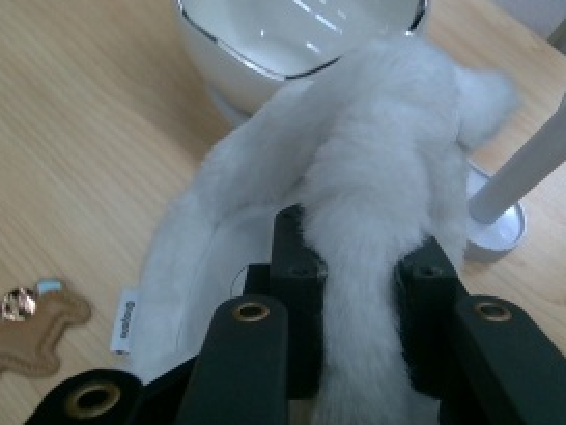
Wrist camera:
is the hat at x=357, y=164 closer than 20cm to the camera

Yes.

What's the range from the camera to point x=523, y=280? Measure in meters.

0.265

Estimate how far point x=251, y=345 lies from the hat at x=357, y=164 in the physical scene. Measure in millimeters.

43

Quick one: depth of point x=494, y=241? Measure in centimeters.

25.8

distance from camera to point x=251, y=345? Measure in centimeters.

6.5

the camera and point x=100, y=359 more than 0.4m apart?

No.

